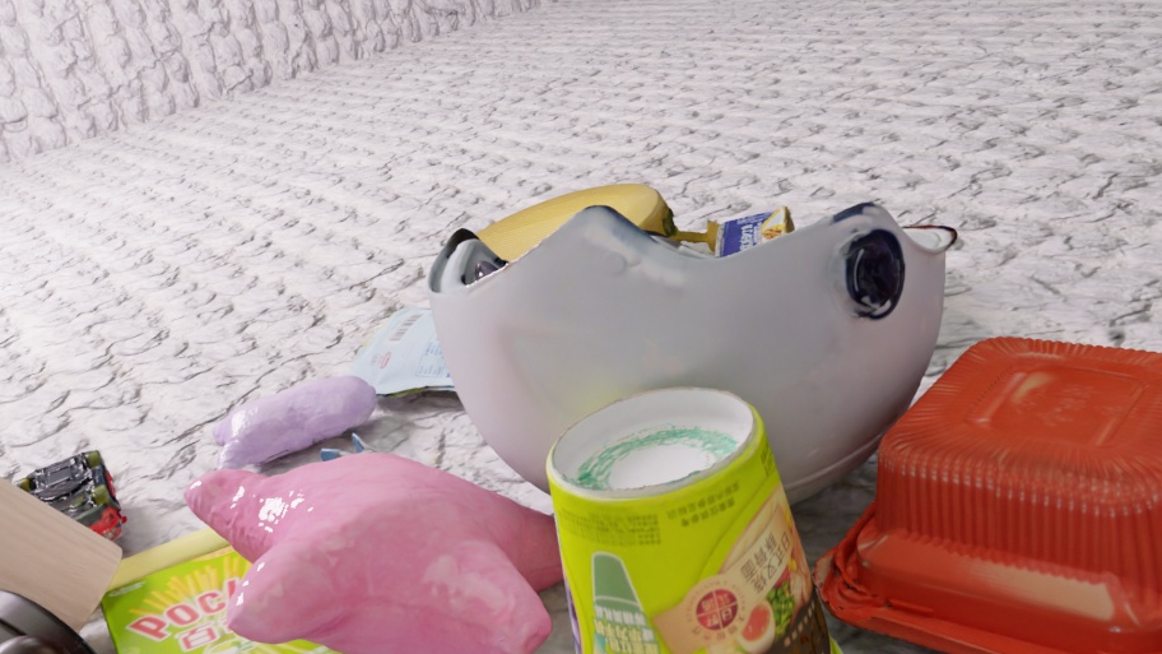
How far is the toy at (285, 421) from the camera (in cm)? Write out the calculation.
Opposite edges: (219, 452), (376, 393)
Actual span ≈ 10.8 cm
Span in pixels = √((376 − 219)² + (452 − 393)²) = 168 px
Focal length ≈ 1170 px
Depth = focal length × actual span ÷ span in pixels = 1170 × 10.8 ÷ 168 = 75.2 cm
